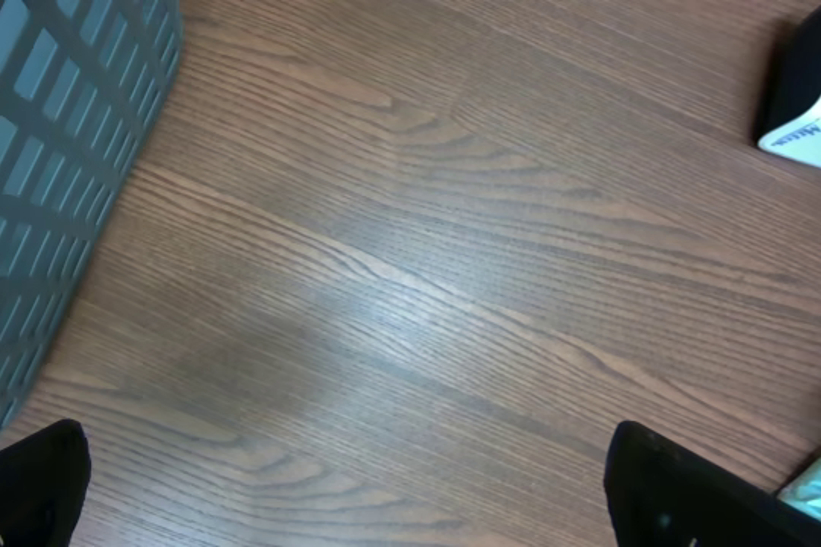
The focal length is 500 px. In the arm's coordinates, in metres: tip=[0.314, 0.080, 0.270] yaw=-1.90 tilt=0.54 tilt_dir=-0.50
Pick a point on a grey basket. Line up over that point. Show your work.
Grey basket: pixel (8, 90)
Spot straight below the gripper: (300, 347)
Gap right in the image ≈ -0.111 m
Gap up in the image ≈ 0.105 m
Image right, in the arm's axes = (cos(yaw), sin(yaw)) = (cos(-1.90), sin(-1.90)) = (-0.323, -0.946)
Image up, in the arm's axes = (-sin(yaw), cos(yaw)) = (0.946, -0.323)
Move = gap right × image right + gap up × image up = -0.111 × (-0.323, -0.946) + 0.105 × (0.946, -0.323) = (0.135, 0.071) m
New position = tip + move = (0.314, 0.080) + (0.135, 0.071) = (0.449, 0.151) m
Length of the move = √(0.135² + 0.071²) = 0.153 m
Lined up already (within 0.02 m)? 0.153 ≥ 0.02, so no
